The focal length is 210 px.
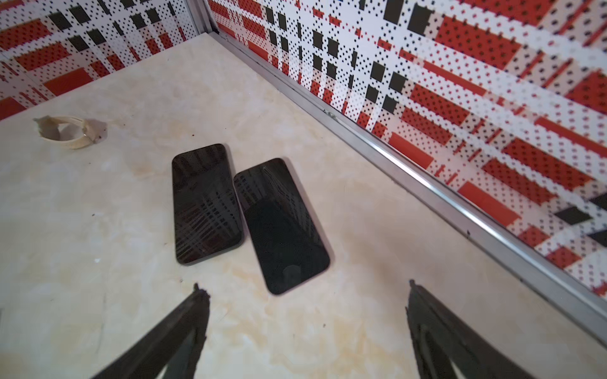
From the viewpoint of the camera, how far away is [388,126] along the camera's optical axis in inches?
12.72

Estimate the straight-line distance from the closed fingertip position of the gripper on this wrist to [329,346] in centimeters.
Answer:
13.3

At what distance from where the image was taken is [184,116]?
33.8 centimetres

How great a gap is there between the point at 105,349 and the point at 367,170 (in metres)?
0.321

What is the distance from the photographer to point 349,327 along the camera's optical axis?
7.84 inches

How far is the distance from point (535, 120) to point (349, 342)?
257 millimetres

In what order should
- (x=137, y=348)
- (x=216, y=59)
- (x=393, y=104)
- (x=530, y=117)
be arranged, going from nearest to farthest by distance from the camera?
1. (x=137, y=348)
2. (x=530, y=117)
3. (x=393, y=104)
4. (x=216, y=59)

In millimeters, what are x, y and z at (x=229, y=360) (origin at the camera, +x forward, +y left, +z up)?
(188, 70, -146)

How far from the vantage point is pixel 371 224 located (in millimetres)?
247

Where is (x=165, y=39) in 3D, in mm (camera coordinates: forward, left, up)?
(477, 319, 306)

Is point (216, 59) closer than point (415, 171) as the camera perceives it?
No

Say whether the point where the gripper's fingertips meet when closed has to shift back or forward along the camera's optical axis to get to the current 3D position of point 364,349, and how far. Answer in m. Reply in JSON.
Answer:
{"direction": "forward", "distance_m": 0.097}

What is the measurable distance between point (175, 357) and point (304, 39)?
38.5 cm

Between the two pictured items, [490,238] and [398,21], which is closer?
[398,21]

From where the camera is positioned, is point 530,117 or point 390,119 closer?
point 530,117

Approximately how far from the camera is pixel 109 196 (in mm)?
270

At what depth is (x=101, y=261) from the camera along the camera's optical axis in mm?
231

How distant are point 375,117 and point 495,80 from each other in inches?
5.94

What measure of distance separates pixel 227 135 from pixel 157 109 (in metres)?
0.137

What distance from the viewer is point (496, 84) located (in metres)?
0.200

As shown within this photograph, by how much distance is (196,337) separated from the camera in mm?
86

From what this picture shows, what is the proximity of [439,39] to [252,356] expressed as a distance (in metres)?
0.334

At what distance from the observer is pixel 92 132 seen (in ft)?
1.022

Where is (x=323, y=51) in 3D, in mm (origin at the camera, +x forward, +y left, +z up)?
(329, -25, 194)

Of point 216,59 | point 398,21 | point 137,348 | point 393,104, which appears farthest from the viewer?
point 216,59

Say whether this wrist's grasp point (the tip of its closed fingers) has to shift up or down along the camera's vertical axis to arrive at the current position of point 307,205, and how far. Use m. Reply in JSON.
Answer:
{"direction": "up", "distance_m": 0.027}

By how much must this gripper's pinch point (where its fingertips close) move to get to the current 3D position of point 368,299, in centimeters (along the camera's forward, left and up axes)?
(11.6, -6.2, -5.6)
